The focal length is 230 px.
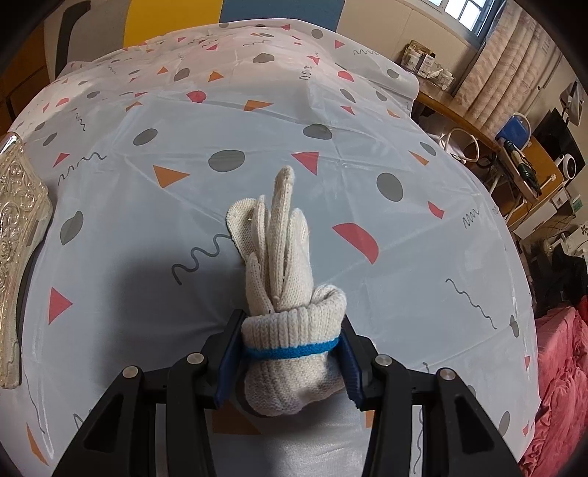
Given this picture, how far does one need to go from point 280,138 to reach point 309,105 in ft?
0.236

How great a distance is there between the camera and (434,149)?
278 millimetres

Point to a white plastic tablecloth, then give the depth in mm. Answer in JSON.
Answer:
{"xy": [257, 121], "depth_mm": 204}

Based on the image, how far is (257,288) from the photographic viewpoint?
104 mm

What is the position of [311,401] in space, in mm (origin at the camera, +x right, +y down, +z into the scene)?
(10, 68, 89)

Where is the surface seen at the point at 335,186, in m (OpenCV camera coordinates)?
(0.039, -0.058, 0.181)

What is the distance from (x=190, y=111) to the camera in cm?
19.9

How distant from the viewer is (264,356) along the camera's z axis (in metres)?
0.089

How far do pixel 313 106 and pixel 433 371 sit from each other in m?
0.285

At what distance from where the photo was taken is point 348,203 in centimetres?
17.5

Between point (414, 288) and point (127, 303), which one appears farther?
point (414, 288)

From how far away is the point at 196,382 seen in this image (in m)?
0.066

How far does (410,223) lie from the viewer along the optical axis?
0.181 meters

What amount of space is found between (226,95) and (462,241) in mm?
319

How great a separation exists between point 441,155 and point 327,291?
1.104 ft

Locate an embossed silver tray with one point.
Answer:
(18, 239)

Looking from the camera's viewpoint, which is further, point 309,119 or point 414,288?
point 309,119

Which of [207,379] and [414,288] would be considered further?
[414,288]

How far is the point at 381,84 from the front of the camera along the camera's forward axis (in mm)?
405
